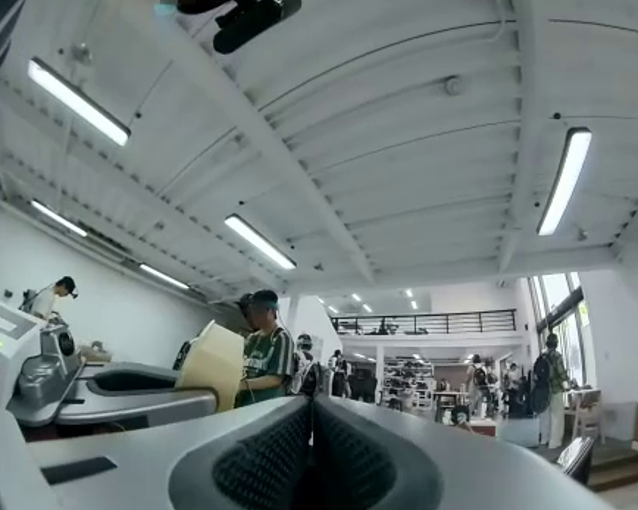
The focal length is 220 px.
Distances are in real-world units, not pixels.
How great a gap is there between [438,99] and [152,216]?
4.043m

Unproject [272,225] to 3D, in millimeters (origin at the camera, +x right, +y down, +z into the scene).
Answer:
(-645, -419, 3069)

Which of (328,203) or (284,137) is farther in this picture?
(328,203)

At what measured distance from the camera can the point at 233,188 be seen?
8.253ft

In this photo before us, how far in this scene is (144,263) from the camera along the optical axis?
436.3cm

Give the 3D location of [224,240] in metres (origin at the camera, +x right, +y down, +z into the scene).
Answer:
(-1.599, -0.274, 3.578)

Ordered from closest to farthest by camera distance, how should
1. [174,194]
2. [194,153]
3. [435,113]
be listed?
[435,113] < [194,153] < [174,194]

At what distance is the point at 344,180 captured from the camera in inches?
88.49

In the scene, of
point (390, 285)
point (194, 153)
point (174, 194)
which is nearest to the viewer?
point (194, 153)

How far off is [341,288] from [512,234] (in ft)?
9.134

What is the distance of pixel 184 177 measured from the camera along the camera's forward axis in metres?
2.371

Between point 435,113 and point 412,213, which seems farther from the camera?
point 412,213

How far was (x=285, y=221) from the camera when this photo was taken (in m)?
2.947

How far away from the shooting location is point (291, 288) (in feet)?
14.930

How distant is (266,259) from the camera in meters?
3.994

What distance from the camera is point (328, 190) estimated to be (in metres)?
2.394

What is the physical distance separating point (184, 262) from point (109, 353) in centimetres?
285.8

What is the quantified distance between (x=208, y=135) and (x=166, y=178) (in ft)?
3.247

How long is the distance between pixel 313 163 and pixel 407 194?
103.2 centimetres

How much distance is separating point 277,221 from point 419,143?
1.940 m

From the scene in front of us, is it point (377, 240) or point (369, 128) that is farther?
point (377, 240)

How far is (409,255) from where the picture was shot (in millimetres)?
3247

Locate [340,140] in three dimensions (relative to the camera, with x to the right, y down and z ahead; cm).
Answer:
(18.8, -100.7, 186.2)
